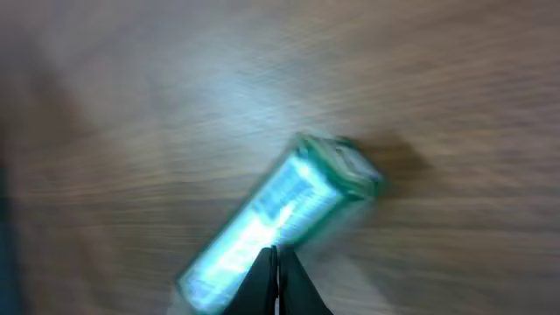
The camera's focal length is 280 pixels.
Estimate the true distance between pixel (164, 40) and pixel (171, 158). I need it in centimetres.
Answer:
It comes to 6.9 cm.
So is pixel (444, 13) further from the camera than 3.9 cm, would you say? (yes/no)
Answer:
Yes.
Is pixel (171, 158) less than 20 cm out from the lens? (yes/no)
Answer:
Yes.
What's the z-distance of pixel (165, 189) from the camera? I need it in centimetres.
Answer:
About 17.4 cm from the camera.
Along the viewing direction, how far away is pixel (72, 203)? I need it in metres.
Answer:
Pixel (72, 203) sits about 0.235 m away.
